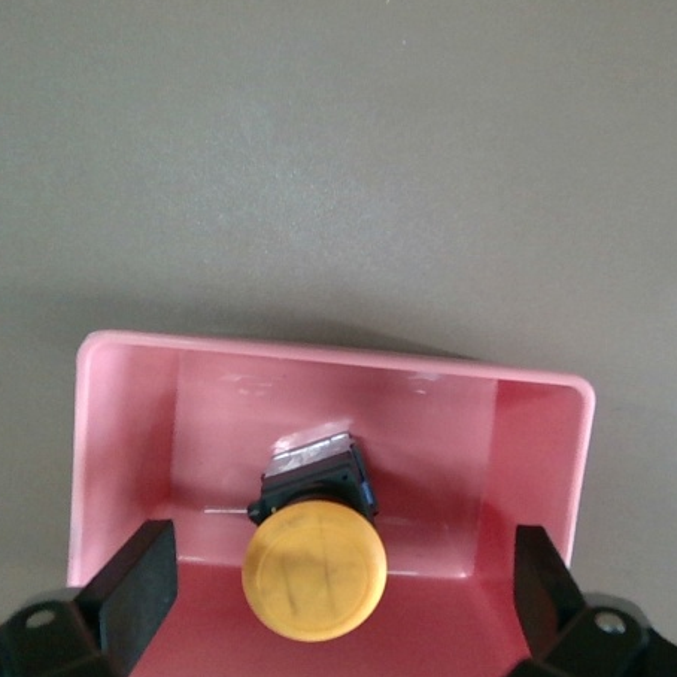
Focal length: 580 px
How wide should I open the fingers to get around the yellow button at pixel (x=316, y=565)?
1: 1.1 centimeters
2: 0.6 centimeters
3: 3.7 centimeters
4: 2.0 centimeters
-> 3
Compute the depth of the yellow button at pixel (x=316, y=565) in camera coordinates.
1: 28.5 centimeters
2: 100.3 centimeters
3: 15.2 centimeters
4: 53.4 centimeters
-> 3
